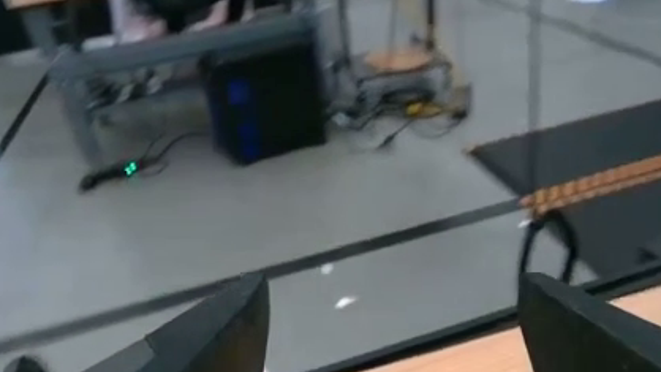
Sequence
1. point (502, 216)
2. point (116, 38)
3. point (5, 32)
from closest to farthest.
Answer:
1. point (502, 216)
2. point (116, 38)
3. point (5, 32)

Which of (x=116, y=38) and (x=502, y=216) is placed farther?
(x=116, y=38)

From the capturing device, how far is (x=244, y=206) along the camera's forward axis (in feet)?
6.717

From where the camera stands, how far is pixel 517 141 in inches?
87.87

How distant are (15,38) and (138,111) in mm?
1938

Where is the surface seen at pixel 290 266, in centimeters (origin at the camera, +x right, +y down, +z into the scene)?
(-13.4, 27.0, 170.9)

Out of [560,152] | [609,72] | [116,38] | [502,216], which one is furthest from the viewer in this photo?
[609,72]

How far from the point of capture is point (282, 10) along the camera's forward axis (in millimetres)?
2426

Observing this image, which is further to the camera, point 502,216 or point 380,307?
point 502,216

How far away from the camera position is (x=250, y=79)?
2.154m

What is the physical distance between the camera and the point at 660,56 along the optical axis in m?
2.861

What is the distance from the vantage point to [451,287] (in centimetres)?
153.6

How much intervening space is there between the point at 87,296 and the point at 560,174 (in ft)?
5.803

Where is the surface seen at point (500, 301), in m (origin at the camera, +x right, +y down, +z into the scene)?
(0.494, 0.336, 1.462)

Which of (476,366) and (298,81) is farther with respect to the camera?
(298,81)

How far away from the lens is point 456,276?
5.163 ft

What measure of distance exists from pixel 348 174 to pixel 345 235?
41.2 centimetres

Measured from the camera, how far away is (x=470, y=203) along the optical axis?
1.882m

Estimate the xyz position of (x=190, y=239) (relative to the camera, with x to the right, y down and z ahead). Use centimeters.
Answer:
(-51.7, 20.0, 190.6)

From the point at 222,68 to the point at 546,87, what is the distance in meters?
1.668

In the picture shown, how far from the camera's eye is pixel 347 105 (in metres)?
2.617

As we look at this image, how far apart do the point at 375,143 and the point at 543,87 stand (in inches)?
39.79

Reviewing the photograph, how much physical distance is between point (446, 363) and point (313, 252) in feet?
4.910
